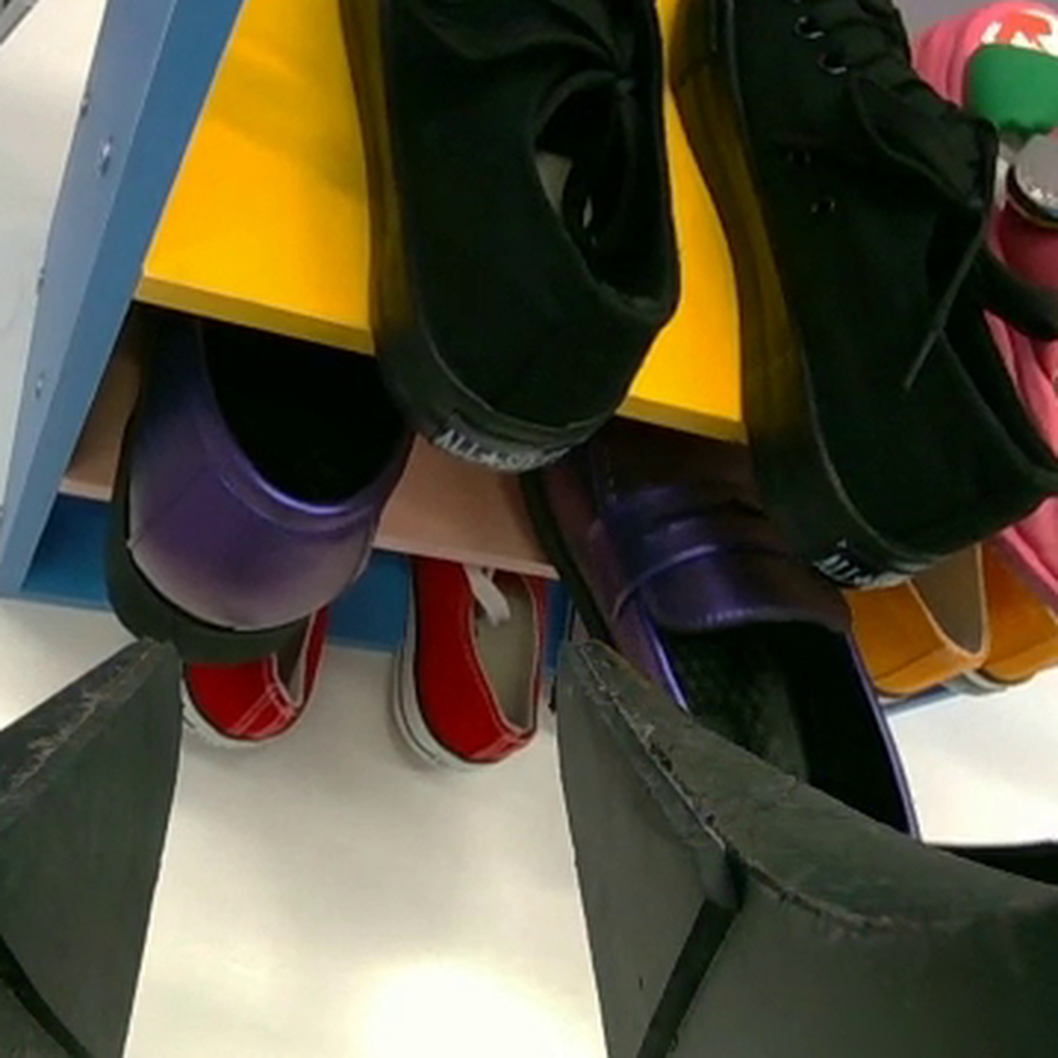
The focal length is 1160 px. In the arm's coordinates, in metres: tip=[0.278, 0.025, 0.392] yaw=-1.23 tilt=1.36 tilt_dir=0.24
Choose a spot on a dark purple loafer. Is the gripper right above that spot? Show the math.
Dark purple loafer: pixel (263, 443)
Going straight down, the gripper lands at: (18, 946)
Gap right in the image ~ 0.025 m
Gap up in the image ~ 0.115 m
Image right, in the arm's axes = (cos(yaw), sin(yaw)) = (cos(-1.23), sin(-1.23)) = (0.334, -0.942)
Image up, in the arm's axes = (-sin(yaw), cos(yaw)) = (0.942, 0.334)
Move = gap right * image right + gap up * image up = 0.025 * (0.334, -0.942) + 0.115 * (0.942, 0.334) = (0.117, 0.015) m
Target = tip + move = (0.278, 0.025) + (0.117, 0.015) = (0.395, 0.040) m
Length of the move = sqrt(0.117**2 + 0.015**2) = 0.118 m
Lined up (within 0.02 m)? 0.118 >= 0.02, so no
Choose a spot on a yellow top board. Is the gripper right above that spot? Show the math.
Yellow top board: pixel (263, 243)
Going straight down, the gripper lands at: (18, 946)
Gap right in the image ~ 0.010 m
Gap up in the image ~ 0.149 m
Image right, in the arm's axes = (cos(yaw), sin(yaw)) = (cos(-1.23), sin(-1.23)) = (0.334, -0.942)
Image up, in the arm's axes = (-sin(yaw), cos(yaw)) = (0.942, 0.334)
Move = gap right * image right + gap up * image up = 0.010 * (0.334, -0.942) + 0.149 * (0.942, 0.334) = (0.144, 0.040) m
Target = tip + move = (0.278, 0.025) + (0.144, 0.040) = (0.422, 0.065) m
Length of the move = sqrt(0.144**2 + 0.040**2) = 0.149 m
Lined up (within 0.02 m)? 0.149 >= 0.02, so no
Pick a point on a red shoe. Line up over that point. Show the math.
Red shoe: pixel (478, 620)
Going straight down, the gripper lands at: (18, 946)
Gap right in the image ~ 0.174 m
Gap up in the image ~ 0.140 m
Image right, in the arm's axes = (cos(yaw), sin(yaw)) = (cos(-1.23), sin(-1.23)) = (0.334, -0.942)
Image up, in the arm's axes = (-sin(yaw), cos(yaw)) = (0.942, 0.334)
Move = gap right * image right + gap up * image up = 0.174 * (0.334, -0.942) + 0.140 * (0.942, 0.334) = (0.190, -0.117) m
Target = tip + move = (0.278, 0.025) + (0.190, -0.117) = (0.468, -0.092) m
Length of the move = sqrt(0.190**2 + (-0.117)**2) = 0.223 m
Lined up already (within 0.02 m)? 0.223 >= 0.02, so no
